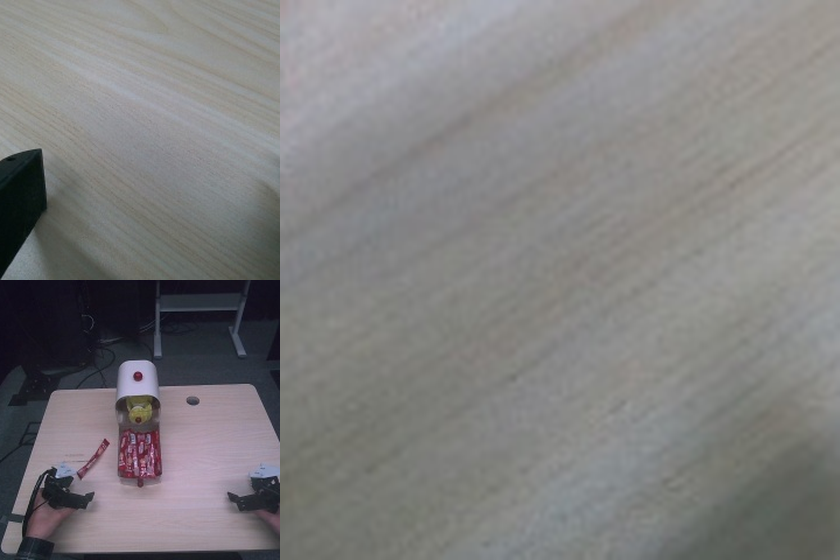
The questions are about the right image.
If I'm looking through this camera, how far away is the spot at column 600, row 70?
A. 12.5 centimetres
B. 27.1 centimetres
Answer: A
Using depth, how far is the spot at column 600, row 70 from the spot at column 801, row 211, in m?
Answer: 0.029 metres
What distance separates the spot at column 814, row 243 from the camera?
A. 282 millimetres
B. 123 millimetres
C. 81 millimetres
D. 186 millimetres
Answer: B
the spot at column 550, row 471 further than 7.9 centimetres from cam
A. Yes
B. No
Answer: A
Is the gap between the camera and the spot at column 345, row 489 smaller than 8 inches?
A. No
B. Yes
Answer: B
